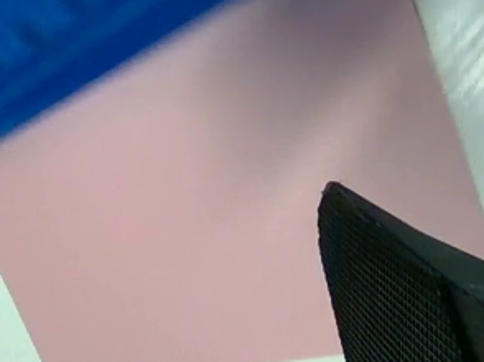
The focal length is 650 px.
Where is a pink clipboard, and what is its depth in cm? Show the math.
Pixel: (145, 216)
Edge pixels: (161, 45), (323, 354)
Size in the image = √((323 − 161)² + (354 − 45)²) = 349 px
Actual size ≈ 14.5 cm
Distance = focal length × actual size ÷ size in the image = 650 × 14.5 ÷ 349 = 27.0 cm
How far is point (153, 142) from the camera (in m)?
0.259
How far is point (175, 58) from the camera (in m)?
0.242
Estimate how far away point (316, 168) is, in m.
0.239
